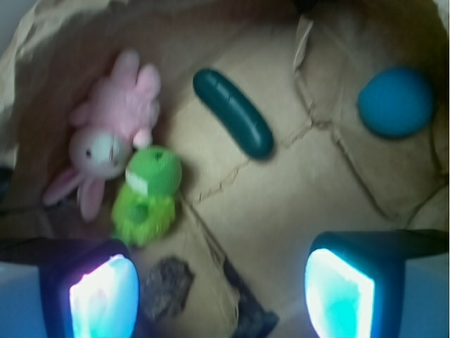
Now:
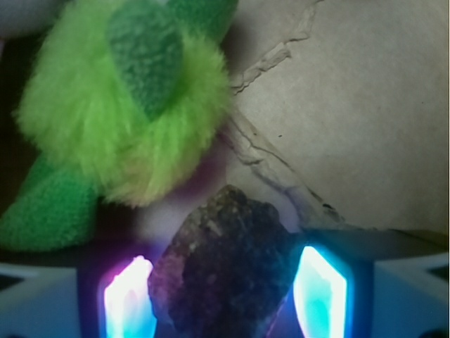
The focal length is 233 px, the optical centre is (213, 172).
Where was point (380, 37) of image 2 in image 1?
[266, 186]
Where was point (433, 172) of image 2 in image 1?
[277, 252]
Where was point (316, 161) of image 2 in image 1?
[224, 238]
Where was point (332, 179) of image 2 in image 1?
[230, 246]
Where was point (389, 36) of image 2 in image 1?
[272, 186]
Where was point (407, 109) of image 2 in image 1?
[270, 222]
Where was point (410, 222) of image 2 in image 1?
[261, 270]
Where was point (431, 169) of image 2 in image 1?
[276, 251]
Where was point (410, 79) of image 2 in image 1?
[276, 208]
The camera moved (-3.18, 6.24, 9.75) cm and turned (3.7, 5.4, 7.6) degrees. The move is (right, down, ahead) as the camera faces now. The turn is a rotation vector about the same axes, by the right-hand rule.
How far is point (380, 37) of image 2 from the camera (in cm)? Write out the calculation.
In image 1: (266, 186)
Lens distortion: too large to triangulate
Estimated depth ~ 7.2 cm
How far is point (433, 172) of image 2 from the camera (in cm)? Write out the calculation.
In image 1: (277, 252)
Lens distortion: too large to triangulate
Estimated depth ~ 6.7 cm
